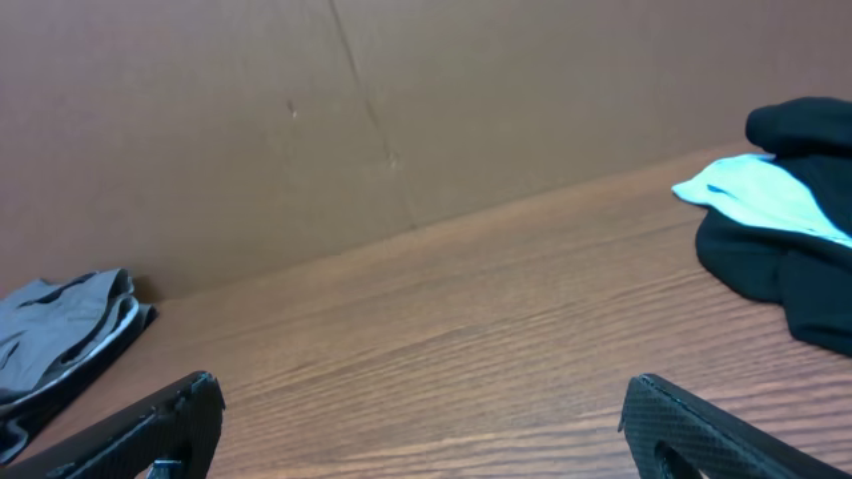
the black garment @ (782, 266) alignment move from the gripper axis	right 268mm, down 82mm
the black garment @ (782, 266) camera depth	321mm
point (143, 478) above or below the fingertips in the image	below
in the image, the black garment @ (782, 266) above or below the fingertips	above
